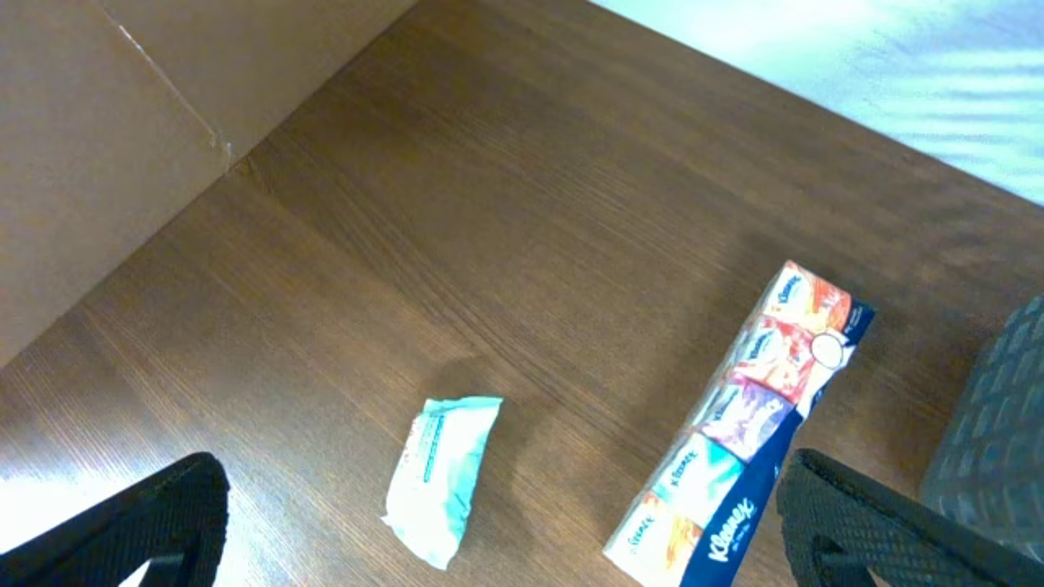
Please work out how wide the small white-and-teal wipes pack seen at (441, 478) is. Answer in mm.
Answer:
around 60 mm
Camera distance of the small white-and-teal wipes pack seen at (441, 478) in mm?
Answer:
around 387 mm
I'm curious how long the small white-and-teal wipes pack seen at (441, 478) is. Answer in mm.
Answer:
around 113 mm
